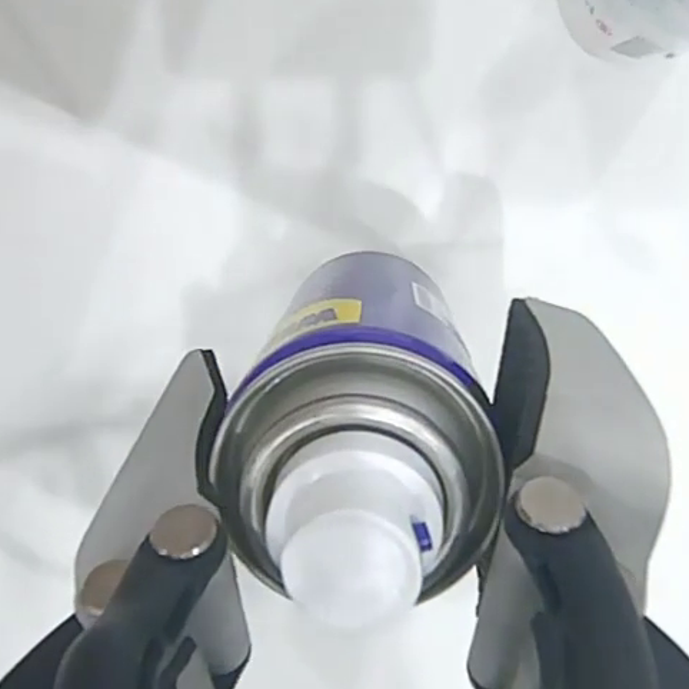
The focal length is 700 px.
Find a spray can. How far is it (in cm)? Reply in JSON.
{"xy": [359, 459], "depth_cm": 8.6}
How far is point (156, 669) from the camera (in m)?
0.074
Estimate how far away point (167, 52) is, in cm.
17.9
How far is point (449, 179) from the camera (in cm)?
18.8
